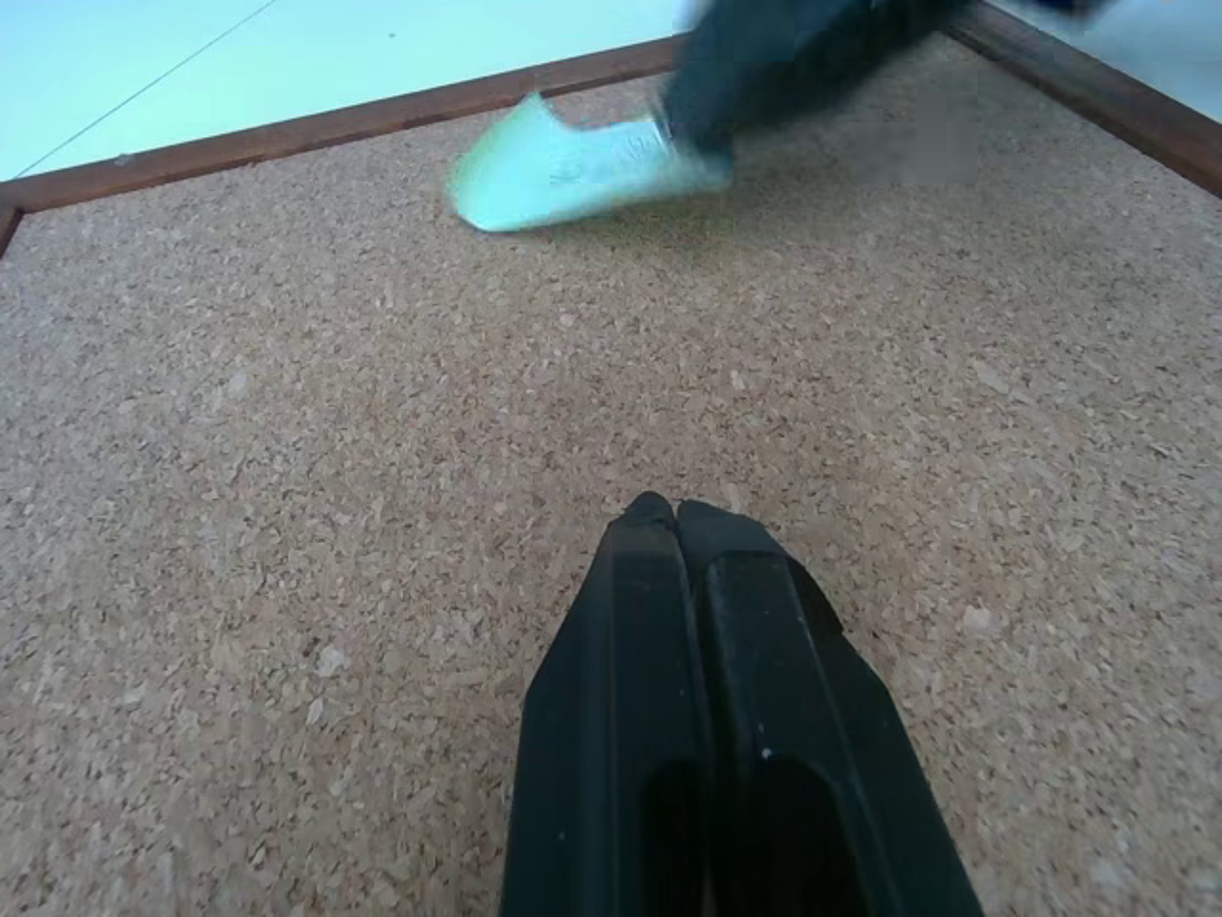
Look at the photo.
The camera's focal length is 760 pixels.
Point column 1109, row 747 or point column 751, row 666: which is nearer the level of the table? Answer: point column 1109, row 747
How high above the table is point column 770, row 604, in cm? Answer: 2.9
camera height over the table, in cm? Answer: 9.2
